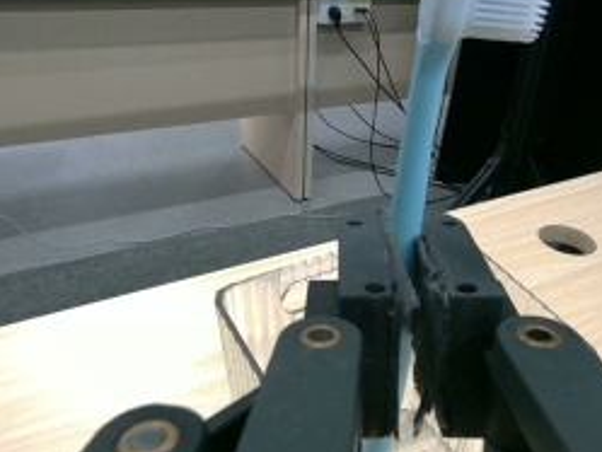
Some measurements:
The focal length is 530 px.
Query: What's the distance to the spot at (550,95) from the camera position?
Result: Approximately 129.6 centimeters
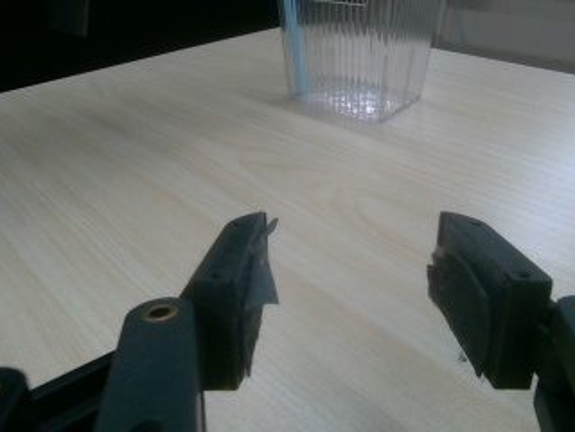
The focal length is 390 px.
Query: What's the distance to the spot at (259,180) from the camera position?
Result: Approximately 25.1 centimeters
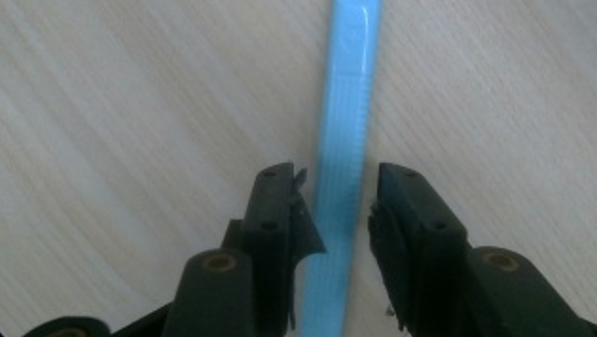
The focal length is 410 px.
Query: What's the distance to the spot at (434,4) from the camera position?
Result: Approximately 11.0 centimeters
